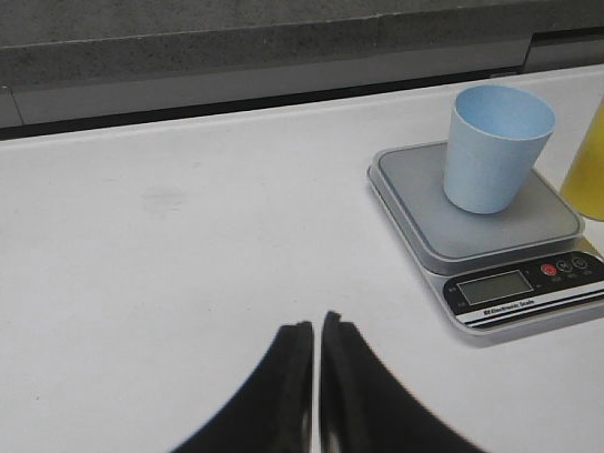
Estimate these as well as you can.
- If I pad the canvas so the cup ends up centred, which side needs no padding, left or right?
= left
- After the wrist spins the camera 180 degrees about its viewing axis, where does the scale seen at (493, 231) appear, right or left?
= left
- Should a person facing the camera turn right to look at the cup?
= no
